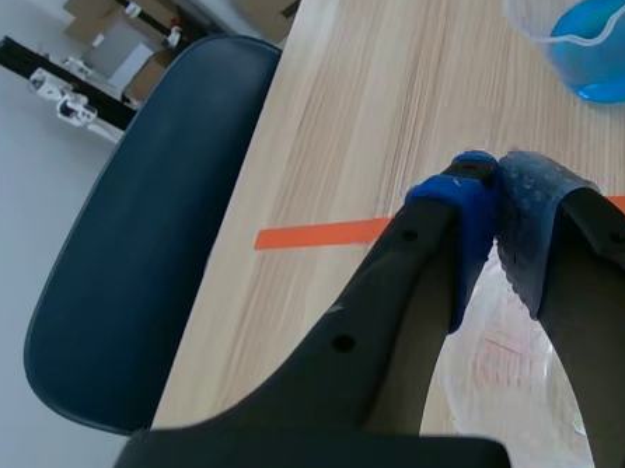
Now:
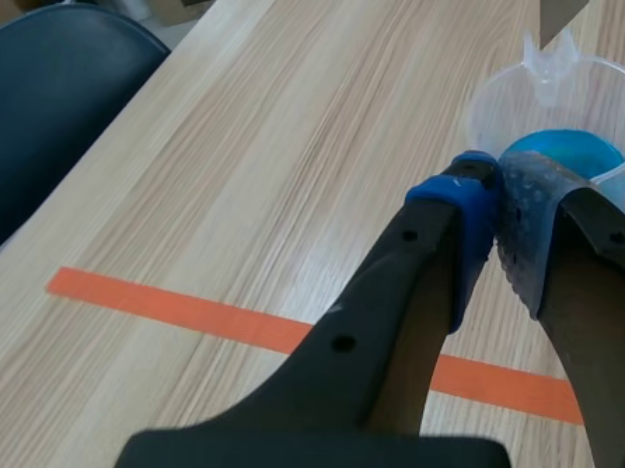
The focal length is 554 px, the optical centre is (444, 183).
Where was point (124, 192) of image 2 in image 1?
[283, 165]
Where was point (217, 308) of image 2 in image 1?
[372, 223]
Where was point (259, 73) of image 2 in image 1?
[352, 41]
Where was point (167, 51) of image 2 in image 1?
[279, 51]
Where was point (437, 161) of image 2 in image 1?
[509, 58]
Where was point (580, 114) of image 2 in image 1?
out of view
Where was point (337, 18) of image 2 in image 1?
out of view
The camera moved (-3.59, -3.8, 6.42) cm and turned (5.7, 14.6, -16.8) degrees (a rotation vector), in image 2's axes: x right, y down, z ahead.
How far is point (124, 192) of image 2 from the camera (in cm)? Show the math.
Same point in image 1: (283, 165)
Lens distortion: small
Corrected for the turn = (283, 165) rotated by (-5.7, -14.6, 16.8) degrees = (122, 148)
Shift in y = 148 - 192 = -44 px
Pixels from centre = 148 - 183 = -35 px
Depth = (focal length * move down - pixels from centre * move ahead) / shift = (554 * (-3.8) - (-35) * 6.42) / (-44) = (-2105.2 - (-224.7)) / (-44) = -1880.5 / (-44) = 42.7 cm
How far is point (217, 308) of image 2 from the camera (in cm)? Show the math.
Same point in image 1: (372, 223)
Lens distortion: small
Corrected for the turn = (372, 223) rotated by (-5.7, -14.6, 16.8) degrees = (202, 237)
Shift in y = 237 - 308 = -71 px
Pixels from centre = 237 - 183 = 54 px
Depth = (focal length * move down - pixels from centre * move ahead) / shift = (554 * (-3.8) - 54 * 6.42) / (-71) = (-2105.2 - 346.68) / (-71) = -2451.88 / (-71) = 34.5 cm
